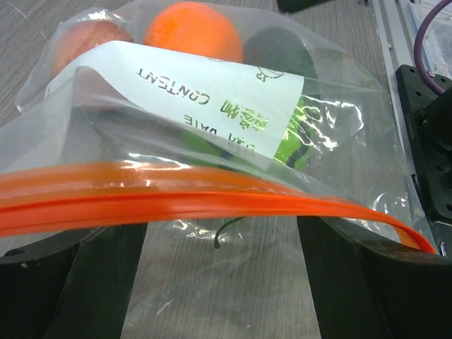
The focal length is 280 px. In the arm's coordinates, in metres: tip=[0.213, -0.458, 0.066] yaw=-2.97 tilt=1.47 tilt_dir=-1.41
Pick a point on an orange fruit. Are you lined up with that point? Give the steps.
Orange fruit: pixel (187, 27)
Going straight down, the gripper lands at: (211, 232)
Error right in the image ≈ -0.030 m
Error up in the image ≈ 0.123 m
Image right, in the arm's axes = (cos(yaw), sin(yaw)) = (cos(-2.97), sin(-2.97)) = (-0.985, -0.171)
Image up, in the arm's axes = (-sin(yaw), cos(yaw)) = (0.171, -0.985)
Move = error right × image right + error up × image up = -0.030 × (-0.985, -0.171) + 0.123 × (0.171, -0.985) = (0.051, -0.116) m
New position = tip + move = (0.213, -0.458) + (0.051, -0.116) = (0.264, -0.574) m
Length of the move = √(0.051² + (-0.116)²) = 0.127 m
Lined up (within 0.02 m)? 0.127 ≥ 0.02, so no
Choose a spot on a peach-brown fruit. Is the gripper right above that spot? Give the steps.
Peach-brown fruit: pixel (88, 34)
Going straight down, the gripper lands at: (211, 232)
Error right in the image ≈ -0.101 m
Error up in the image ≈ 0.121 m
Image right, in the arm's axes = (cos(yaw), sin(yaw)) = (cos(-2.97), sin(-2.97)) = (-0.985, -0.171)
Image up, in the arm's axes = (-sin(yaw), cos(yaw)) = (0.171, -0.985)
Move = error right × image right + error up × image up = -0.101 × (-0.985, -0.171) + 0.121 × (0.171, -0.985) = (0.120, -0.102) m
New position = tip + move = (0.213, -0.458) + (0.120, -0.102) = (0.333, -0.560) m
Length of the move = √(0.120² + (-0.102)²) = 0.157 m
Lined up (within 0.02 m)? 0.157 ≥ 0.02, so no
